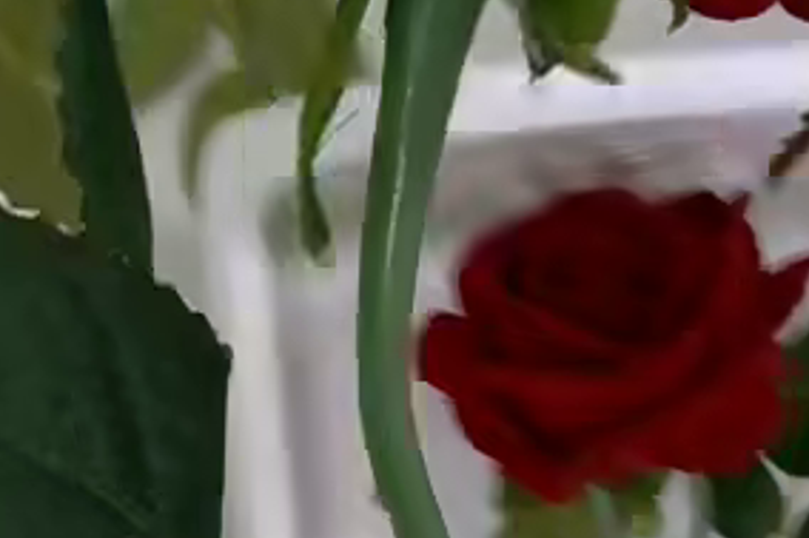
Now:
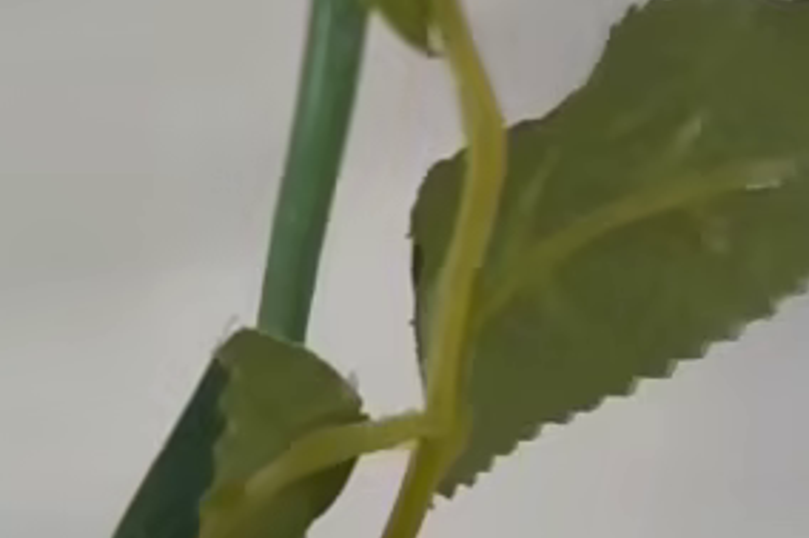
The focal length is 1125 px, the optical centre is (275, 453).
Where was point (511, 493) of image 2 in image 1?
out of view
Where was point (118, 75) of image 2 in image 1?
out of view
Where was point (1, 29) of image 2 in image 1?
out of view
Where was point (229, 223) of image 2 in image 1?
out of view
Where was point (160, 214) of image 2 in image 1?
out of view
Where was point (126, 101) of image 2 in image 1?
out of view
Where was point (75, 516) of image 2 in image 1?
out of view
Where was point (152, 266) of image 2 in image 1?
out of view
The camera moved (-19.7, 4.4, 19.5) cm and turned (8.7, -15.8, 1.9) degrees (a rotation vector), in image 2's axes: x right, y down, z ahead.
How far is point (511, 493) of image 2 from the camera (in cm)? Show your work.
In image 1: out of view, so can't triangulate
Depth: about 19.3 cm
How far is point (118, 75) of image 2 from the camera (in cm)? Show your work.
In image 1: out of view, so can't triangulate
Depth: about 19.5 cm
